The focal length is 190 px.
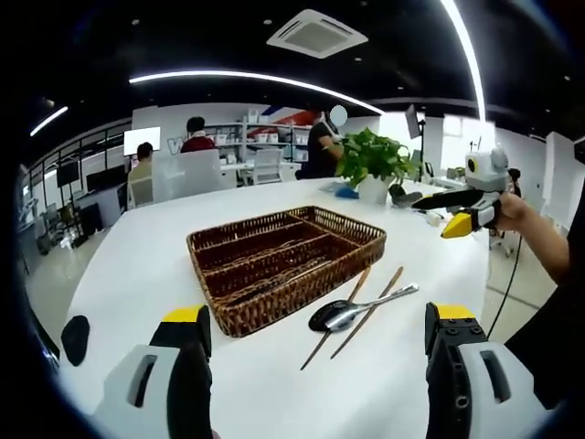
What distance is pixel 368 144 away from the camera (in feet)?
2.272

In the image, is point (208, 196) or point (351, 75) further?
point (351, 75)

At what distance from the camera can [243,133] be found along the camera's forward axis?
3.844m

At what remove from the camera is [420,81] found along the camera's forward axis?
258.9 cm

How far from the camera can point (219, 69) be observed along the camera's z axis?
7.355 feet

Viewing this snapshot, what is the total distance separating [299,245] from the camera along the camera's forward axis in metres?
0.336

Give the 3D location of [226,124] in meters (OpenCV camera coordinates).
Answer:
(-1.873, -2.245, 3.639)

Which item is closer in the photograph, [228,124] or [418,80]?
[418,80]

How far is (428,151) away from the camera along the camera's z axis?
13.381ft

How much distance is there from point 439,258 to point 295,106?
482.5 centimetres

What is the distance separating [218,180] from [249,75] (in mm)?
2957

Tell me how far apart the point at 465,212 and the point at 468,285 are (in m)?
0.190

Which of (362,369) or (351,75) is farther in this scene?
(351,75)

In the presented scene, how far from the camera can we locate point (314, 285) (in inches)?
10.17

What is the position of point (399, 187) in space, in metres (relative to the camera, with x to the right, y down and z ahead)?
(0.400, -0.166, 0.779)

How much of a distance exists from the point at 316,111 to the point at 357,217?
499.0 cm

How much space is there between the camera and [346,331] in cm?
21.7

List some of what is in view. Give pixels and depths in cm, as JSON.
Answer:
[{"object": "chopsticks", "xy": [366, 311], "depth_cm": 25.0}, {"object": "plant", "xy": [375, 156], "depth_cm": 67.3}, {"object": "basket", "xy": [285, 261], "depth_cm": 32.4}]
